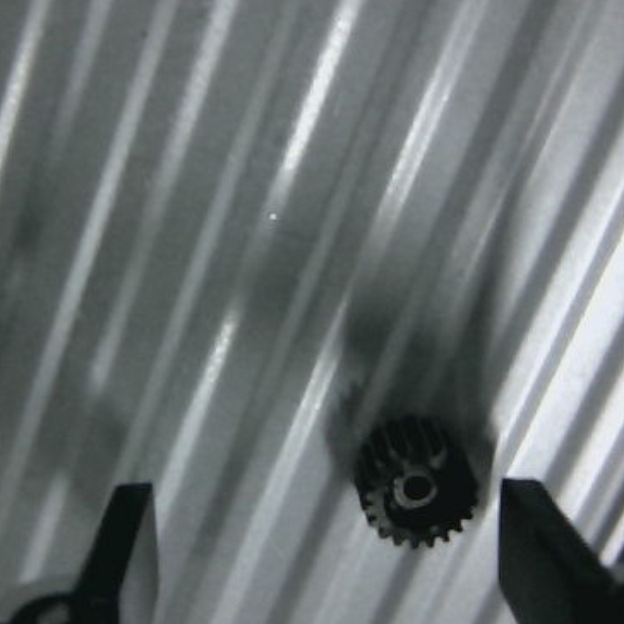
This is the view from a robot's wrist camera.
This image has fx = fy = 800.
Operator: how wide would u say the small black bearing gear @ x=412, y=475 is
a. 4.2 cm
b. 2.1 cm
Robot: b. 2.1 cm
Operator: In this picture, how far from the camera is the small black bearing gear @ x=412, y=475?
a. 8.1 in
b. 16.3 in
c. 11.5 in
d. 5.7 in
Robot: d. 5.7 in
